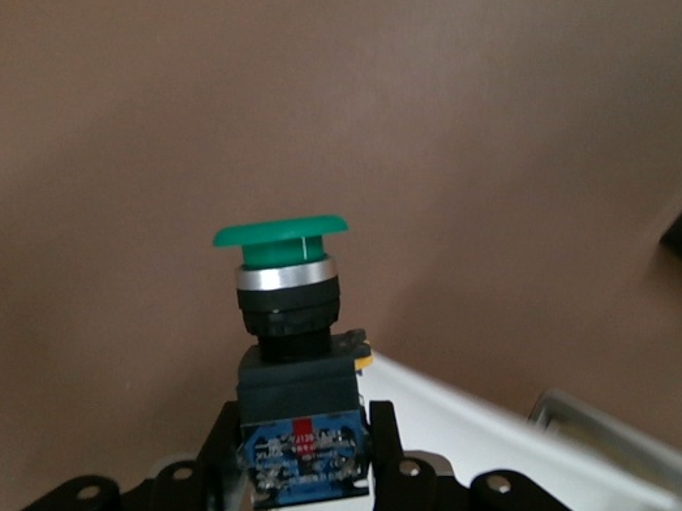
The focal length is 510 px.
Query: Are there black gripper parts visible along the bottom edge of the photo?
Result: Yes, on both sides.
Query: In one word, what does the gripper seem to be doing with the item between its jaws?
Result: Holding
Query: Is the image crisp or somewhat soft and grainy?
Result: It is somewhat soft and grainy, with a blurry background.
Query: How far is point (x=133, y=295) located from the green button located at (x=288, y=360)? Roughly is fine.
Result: 25 cm
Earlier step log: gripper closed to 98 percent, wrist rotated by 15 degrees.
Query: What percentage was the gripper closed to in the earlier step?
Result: 98 percent
